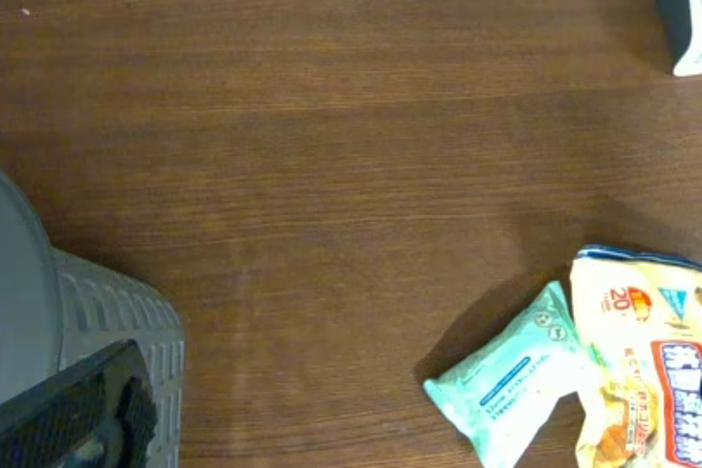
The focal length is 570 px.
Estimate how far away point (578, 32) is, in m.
0.52
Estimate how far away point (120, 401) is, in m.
0.09
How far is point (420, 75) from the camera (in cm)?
49.7
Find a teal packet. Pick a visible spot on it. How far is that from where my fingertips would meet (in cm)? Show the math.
Where the fingertips would meet: at (425, 369), depth ≈ 9.5 cm
Teal packet: at (494, 394), depth ≈ 41.6 cm
Ahead = object depth - fingertip depth = 41.6 - 9.5 = 32.1 cm
Right of the fingertips ≈ 4.8 cm
Down from the fingertips ≈ 13.2 cm
Total distance = √(ahead² + right² + down²) = √(32.1² + 4.8² + 13.2²) = 35.0 cm
